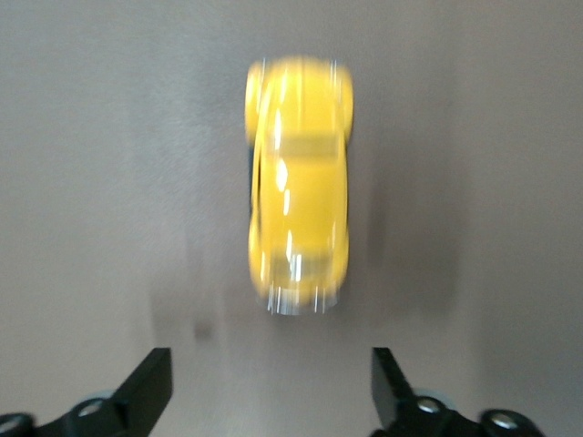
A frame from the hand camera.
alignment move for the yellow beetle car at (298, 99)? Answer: right by 1.2 centimetres, up by 11.0 centimetres
